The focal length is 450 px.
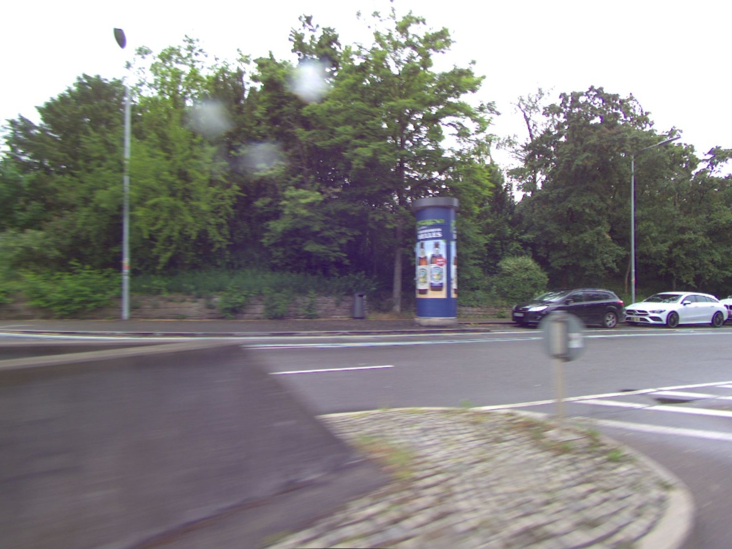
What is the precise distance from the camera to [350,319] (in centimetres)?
1618

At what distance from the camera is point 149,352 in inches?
345

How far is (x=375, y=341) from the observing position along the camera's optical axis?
11.2 metres

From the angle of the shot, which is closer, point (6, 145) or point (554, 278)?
point (6, 145)

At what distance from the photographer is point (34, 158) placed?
16.6 meters

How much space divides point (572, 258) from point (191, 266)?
708 inches

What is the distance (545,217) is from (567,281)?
15.2ft

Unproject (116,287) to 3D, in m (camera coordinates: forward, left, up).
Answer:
(14.70, 8.36, -0.42)

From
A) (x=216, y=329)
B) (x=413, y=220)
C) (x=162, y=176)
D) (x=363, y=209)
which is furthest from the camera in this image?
(x=363, y=209)

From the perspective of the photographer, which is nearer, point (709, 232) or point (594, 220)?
point (594, 220)

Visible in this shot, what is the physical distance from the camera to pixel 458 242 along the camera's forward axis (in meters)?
18.7

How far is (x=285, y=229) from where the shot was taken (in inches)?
706

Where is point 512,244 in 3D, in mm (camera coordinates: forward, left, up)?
(22633, -7182, 1417)

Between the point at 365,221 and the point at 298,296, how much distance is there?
3914 mm

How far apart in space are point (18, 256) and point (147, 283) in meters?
4.23

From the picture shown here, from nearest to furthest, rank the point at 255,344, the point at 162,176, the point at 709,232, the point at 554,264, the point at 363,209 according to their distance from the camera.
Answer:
the point at 255,344 → the point at 162,176 → the point at 363,209 → the point at 554,264 → the point at 709,232

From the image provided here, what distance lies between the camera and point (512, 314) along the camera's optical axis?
17.6 m

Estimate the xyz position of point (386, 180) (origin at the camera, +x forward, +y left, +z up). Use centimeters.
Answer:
(1763, -79, 350)

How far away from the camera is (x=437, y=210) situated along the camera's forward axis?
597 inches

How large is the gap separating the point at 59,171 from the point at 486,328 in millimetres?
16730

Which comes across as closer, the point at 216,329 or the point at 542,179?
the point at 216,329

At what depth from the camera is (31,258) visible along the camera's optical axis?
48.8ft

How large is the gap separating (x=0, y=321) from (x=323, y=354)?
396 inches
